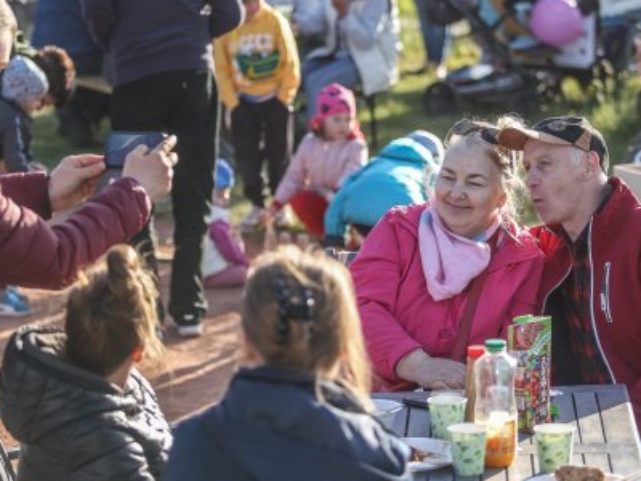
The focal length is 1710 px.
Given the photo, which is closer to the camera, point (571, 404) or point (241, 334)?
point (241, 334)

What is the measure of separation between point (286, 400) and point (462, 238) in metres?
1.87

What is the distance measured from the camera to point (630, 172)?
24.8ft

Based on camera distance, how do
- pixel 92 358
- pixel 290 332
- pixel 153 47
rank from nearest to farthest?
pixel 290 332
pixel 92 358
pixel 153 47

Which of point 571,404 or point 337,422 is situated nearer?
point 337,422

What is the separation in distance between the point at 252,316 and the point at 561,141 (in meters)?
1.84

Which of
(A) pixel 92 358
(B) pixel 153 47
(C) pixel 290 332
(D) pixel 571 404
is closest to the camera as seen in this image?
(C) pixel 290 332

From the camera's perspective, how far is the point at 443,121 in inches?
510

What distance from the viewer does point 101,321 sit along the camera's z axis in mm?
3623

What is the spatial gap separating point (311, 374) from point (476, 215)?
6.03 ft

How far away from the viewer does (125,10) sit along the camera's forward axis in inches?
302

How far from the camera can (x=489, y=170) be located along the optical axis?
4.81 meters

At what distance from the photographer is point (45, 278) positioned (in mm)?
3659

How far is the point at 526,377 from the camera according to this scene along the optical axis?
4.09 metres

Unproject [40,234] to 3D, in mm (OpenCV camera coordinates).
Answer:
(-593, -12, 3620)

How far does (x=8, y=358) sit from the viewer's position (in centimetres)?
363

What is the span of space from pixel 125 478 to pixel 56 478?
15cm

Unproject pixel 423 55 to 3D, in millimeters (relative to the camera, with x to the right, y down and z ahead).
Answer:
(976, -1748, 16127)

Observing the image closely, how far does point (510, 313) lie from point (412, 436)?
2.48ft

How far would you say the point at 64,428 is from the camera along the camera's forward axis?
356 centimetres

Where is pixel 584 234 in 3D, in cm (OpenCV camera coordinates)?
(72, -2, 467)

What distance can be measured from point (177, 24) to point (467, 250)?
326 cm
